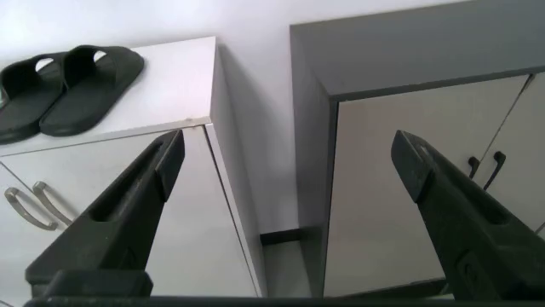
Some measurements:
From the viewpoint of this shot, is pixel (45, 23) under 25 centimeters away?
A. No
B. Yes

A

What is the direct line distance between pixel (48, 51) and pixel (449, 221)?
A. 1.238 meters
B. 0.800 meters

B

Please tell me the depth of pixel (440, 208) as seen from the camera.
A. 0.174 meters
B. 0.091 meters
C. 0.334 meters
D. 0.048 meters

B

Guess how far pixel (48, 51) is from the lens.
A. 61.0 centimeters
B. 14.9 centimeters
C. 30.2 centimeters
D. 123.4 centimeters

A

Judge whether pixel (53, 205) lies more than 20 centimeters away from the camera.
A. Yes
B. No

A

